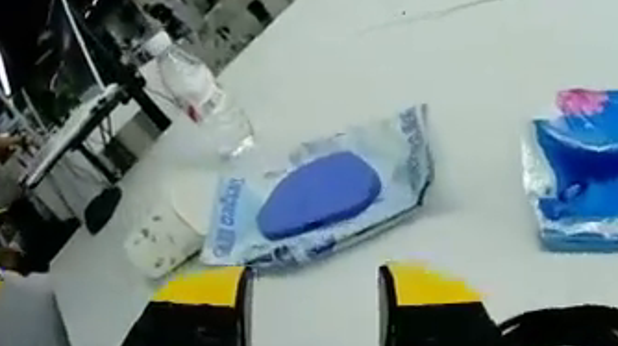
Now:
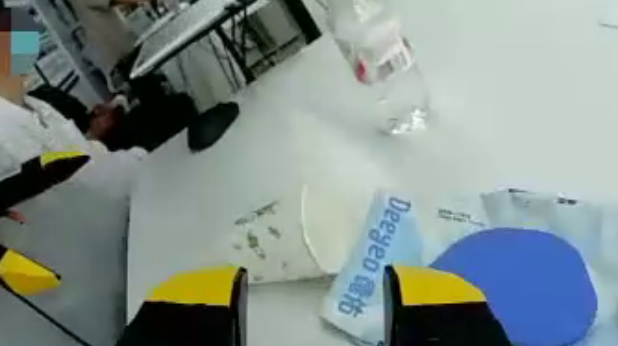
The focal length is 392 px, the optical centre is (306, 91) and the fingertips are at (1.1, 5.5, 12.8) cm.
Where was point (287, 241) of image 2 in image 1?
[167, 218]
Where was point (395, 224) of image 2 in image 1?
[237, 194]
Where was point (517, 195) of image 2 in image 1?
[309, 145]
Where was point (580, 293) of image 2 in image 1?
[361, 173]
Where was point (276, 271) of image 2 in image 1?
[166, 244]
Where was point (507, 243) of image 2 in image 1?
[309, 172]
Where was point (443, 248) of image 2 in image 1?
[268, 194]
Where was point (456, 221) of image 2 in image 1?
[277, 176]
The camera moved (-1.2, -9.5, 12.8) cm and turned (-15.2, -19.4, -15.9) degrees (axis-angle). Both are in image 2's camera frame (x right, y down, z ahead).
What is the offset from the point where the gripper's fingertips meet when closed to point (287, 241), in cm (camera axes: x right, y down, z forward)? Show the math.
Match in image 1: (167, 218)
Lens distortion: large, but it mostly cancels out here
Corrected for the turn = (167, 218) rotated by (15.2, 19.4, 15.9) degrees = (294, 85)
Shift in y = 85 - 241 = -156 px
Pixels from centre = 85 - 91 = -6 px
Depth = (focal length * move down - pixels from centre * move ahead) / shift = (392 * (-9.5) - (-6) * 12.8) / (-156) = (-3724 - (-76.8)) / (-156) = -3647.2 / (-156) = 23.4 cm
Right of the camera: about -1.2 cm
Down from the camera: about 9.5 cm
From the fingertips = (right, down, depth) - fingertips = (-1.2, 9.5, 23.4) - (1.1, 5.5, 12.8) = (-2.3, 4.0, 10.6) cm
Is that point where the fingertips would close? no
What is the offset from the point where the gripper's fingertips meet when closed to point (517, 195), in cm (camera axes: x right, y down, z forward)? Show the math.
Match in image 1: (309, 145)
Lens distortion: too large to triangulate
Depth by eye: about 21.8 cm
Right of the camera: about 13.5 cm
Down from the camera: about 6.6 cm
From the fingertips = (right, down, depth) - fingertips = (13.5, 6.6, 21.8) - (1.1, 5.5, 12.8) = (12.4, 1.1, 9.0) cm
Is that point where the fingertips would close? no
